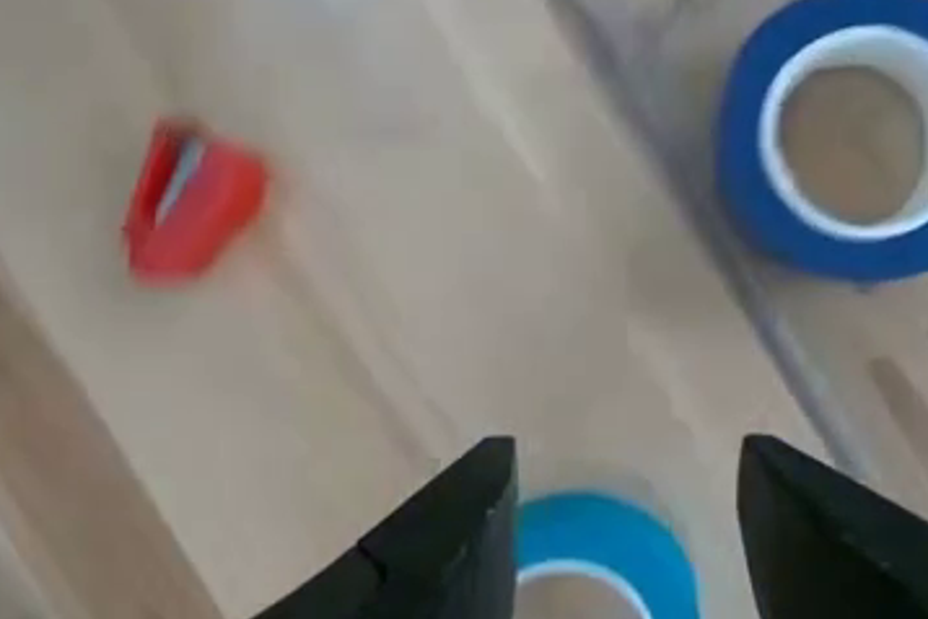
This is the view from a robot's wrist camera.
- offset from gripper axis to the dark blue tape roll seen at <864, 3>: 2.0 inches to the right and 2.3 inches up
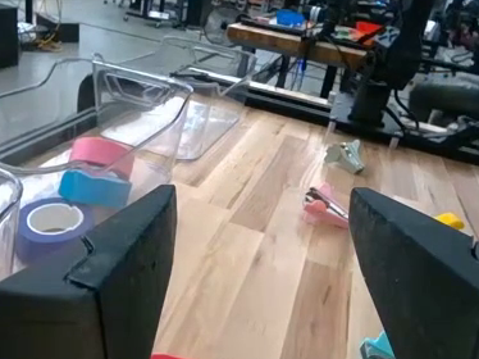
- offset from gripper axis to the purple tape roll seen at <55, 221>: 5.9 inches to the left and 4.7 inches down
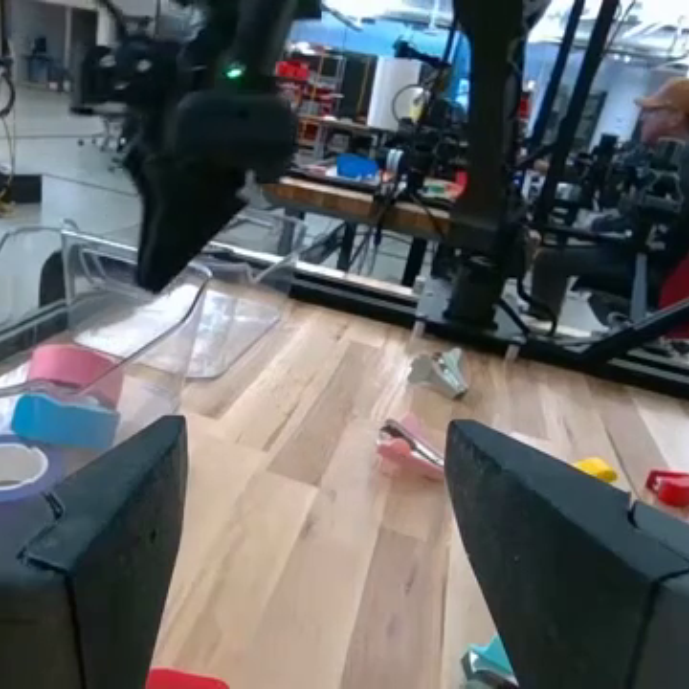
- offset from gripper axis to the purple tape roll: 5.9 inches to the left and 4.7 inches down
